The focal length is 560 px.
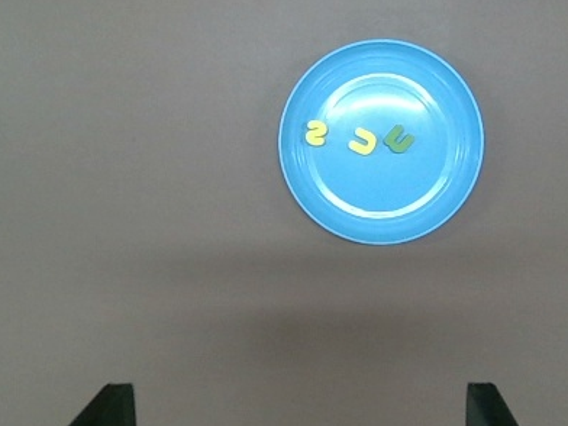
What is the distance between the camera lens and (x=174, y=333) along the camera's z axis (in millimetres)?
602

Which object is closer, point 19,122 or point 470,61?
point 470,61

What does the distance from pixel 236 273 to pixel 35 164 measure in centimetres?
23.2

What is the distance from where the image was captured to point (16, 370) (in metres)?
0.625

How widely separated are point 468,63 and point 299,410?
0.397 meters

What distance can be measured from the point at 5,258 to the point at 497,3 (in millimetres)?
563

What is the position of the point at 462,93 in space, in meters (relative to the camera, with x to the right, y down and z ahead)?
(0.171, -0.114, 0.519)

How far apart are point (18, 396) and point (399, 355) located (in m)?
0.404

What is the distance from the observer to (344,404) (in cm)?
59.4

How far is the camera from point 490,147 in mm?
543

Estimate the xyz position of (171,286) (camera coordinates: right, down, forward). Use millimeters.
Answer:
(-114, 75, 596)

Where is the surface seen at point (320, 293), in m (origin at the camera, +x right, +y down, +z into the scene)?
(0.039, 0.082, 0.581)

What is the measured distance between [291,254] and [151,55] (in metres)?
0.243

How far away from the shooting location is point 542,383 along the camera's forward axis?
570 millimetres

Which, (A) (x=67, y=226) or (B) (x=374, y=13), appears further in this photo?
(A) (x=67, y=226)

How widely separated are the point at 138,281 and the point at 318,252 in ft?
0.616

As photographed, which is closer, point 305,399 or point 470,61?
point 470,61

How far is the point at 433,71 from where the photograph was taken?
52.5cm

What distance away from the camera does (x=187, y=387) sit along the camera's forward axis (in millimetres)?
608

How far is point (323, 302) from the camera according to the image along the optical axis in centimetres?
58.2

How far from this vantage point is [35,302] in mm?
613
